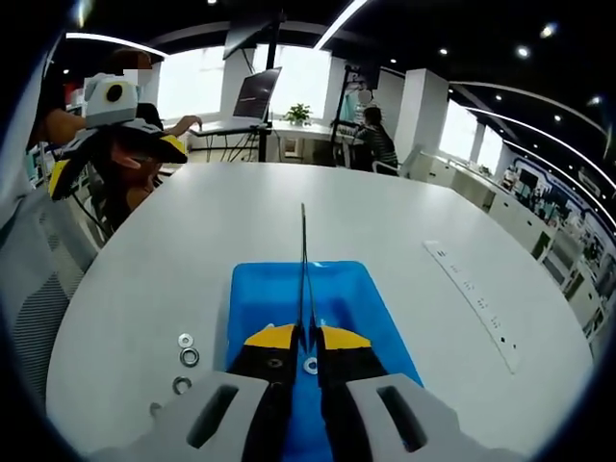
<question>Which of the container at (265, 299) or point (384, 95) is the shorter distance from the camera?</question>
<answer>The container at (265, 299)</answer>
<question>If I'm looking through this camera, how far away is point (380, 85)?</question>
<answer>Approx. 330 centimeters</answer>
<question>Checking: how far is point (422, 93) from my camera right now?</question>
<answer>Approx. 267 centimeters</answer>
<question>How far away from the viewer does point (319, 396) sit?</question>
<answer>Approx. 12 centimeters</answer>
<question>Need depth of point (168, 101) from the camera.</question>
<answer>Approx. 284 centimeters</answer>
<question>I need to know if point (210, 314) is closer than 11 centimeters to the camera. Write 1 for yes and 0 for no.</question>
<answer>0</answer>
<question>Guess how far point (339, 186) is from the lens.</question>
<answer>Approx. 53 centimeters</answer>
<question>Compute the norm of the vector from point (210, 314) to the container at (265, 299).</question>
<answer>Approx. 6 centimeters</answer>
